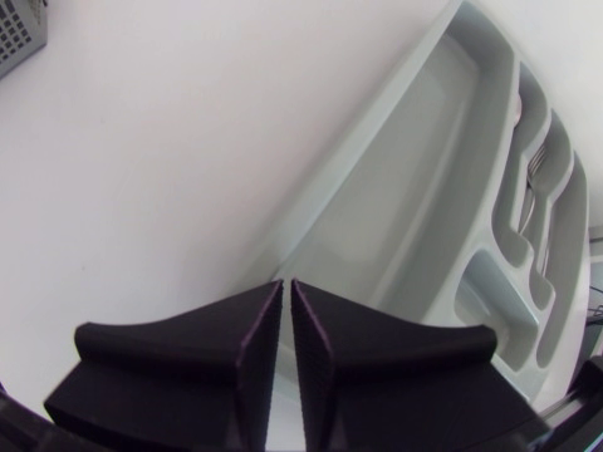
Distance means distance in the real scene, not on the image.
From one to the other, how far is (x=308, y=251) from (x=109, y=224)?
0.347 ft

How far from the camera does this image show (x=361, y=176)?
169 mm

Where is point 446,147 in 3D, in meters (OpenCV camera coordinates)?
(0.116, -0.061, 0.200)

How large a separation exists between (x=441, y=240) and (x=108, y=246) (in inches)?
7.17

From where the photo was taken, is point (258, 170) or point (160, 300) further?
point (258, 170)

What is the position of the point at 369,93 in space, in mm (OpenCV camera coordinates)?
(49, -93, 183)

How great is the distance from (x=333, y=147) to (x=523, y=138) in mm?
217

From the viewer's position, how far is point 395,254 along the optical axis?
0.554ft

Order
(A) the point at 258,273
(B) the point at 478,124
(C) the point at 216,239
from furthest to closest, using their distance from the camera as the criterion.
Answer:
1. (B) the point at 478,124
2. (C) the point at 216,239
3. (A) the point at 258,273

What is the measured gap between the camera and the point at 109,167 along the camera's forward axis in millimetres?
124

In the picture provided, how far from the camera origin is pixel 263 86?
0.518 feet

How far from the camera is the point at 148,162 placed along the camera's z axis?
5.18 inches

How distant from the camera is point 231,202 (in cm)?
14.3

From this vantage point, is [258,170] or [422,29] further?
[422,29]

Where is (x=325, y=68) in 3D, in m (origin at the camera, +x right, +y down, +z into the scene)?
(0.018, -0.108, 0.175)

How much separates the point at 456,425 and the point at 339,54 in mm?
216

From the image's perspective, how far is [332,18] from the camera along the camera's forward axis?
0.609ft

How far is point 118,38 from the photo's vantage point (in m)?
0.130

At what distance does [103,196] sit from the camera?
12.1 centimetres

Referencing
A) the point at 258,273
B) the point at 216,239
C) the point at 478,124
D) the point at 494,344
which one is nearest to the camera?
the point at 494,344

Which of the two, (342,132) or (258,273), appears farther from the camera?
(342,132)

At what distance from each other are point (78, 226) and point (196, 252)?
67 mm

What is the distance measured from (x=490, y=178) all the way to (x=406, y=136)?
0.068 m
